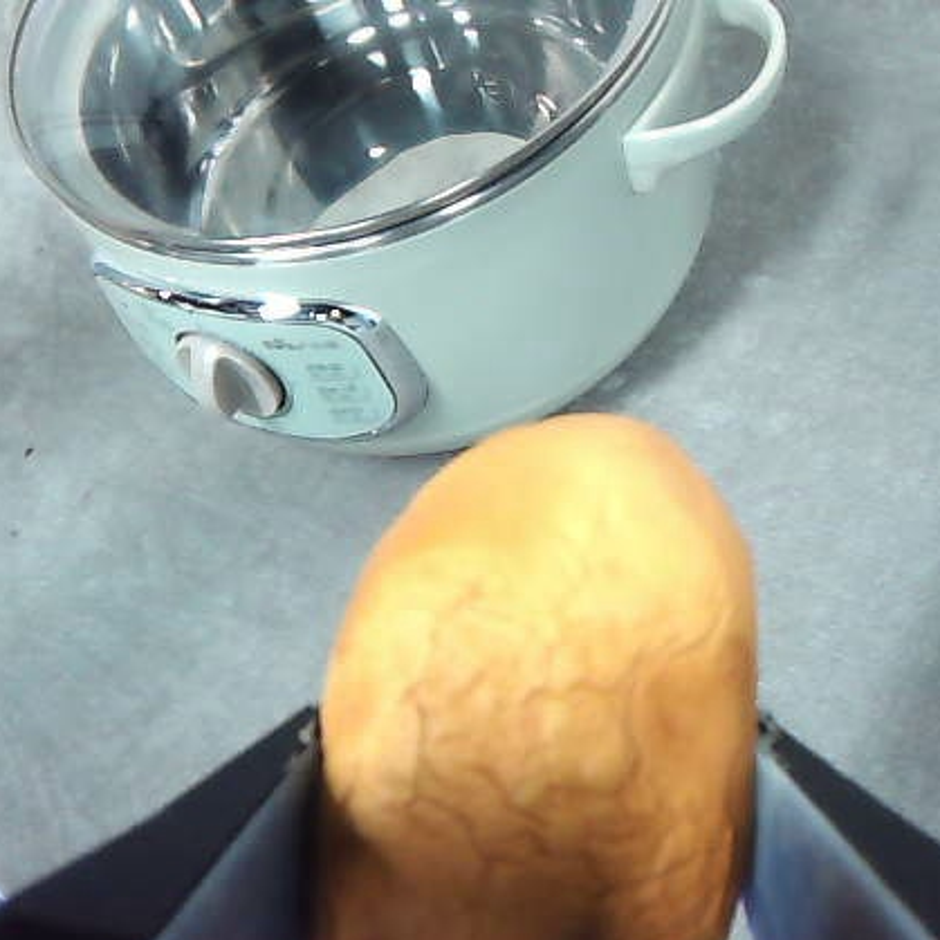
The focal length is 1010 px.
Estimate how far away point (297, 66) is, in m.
0.436
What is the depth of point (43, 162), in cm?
34.0
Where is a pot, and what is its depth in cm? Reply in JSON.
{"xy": [481, 272], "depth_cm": 32.1}
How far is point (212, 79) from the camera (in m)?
0.416
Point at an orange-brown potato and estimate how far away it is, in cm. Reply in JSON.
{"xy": [537, 721], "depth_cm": 9.6}
